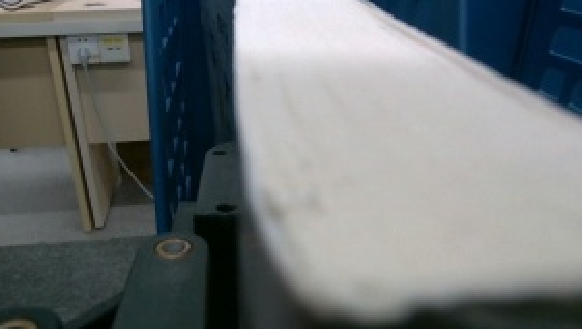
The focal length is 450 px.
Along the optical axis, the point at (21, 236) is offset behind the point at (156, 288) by 4.6 ft.
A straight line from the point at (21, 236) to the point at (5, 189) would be 1.3 ft long.
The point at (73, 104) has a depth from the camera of 4.2 ft.
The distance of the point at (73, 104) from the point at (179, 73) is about 4.2 ft.
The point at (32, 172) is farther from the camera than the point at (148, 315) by 5.8 ft.
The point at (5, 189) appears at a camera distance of 5.7 ft.
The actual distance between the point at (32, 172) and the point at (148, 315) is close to 6.9 ft.
